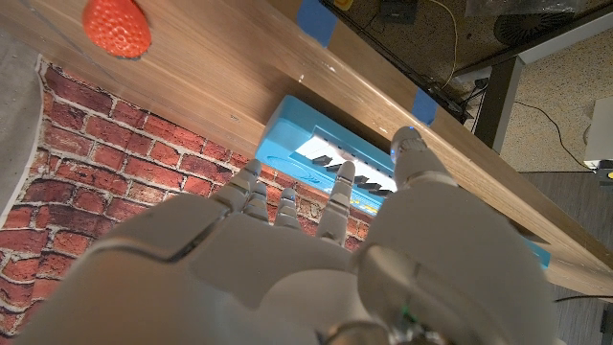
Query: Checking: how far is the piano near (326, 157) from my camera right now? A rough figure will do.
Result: Roughly 22 cm.
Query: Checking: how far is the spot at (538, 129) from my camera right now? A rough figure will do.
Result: Roughly 137 cm.
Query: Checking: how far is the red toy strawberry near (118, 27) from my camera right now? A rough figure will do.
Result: Roughly 15 cm.
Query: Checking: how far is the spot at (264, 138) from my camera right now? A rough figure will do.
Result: Roughly 22 cm.
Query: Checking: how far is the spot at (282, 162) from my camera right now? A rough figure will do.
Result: Roughly 27 cm.
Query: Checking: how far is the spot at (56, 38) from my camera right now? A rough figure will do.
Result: Roughly 34 cm.
